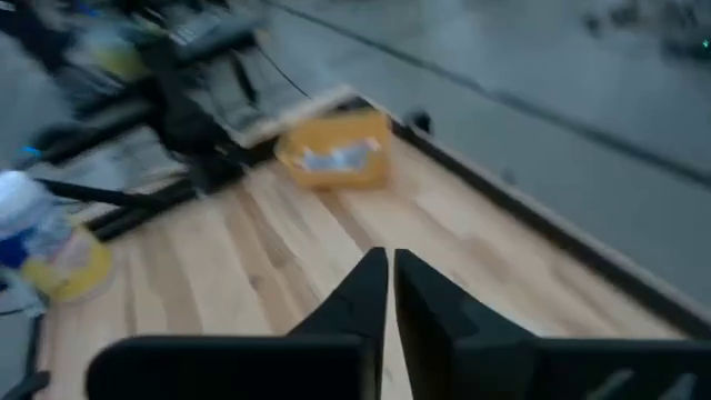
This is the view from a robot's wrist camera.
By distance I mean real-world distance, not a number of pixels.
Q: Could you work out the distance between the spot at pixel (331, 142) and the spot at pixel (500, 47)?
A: 287.1 centimeters.
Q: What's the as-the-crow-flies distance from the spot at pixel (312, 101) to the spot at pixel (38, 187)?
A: 61.3 centimeters.
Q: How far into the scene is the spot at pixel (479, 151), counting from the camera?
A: 210.2 centimeters.
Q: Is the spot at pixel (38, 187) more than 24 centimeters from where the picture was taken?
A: Yes.
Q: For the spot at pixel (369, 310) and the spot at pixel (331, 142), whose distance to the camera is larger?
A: The spot at pixel (331, 142).
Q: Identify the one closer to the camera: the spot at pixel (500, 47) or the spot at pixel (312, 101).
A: The spot at pixel (312, 101).
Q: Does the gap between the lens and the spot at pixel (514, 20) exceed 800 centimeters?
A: No.
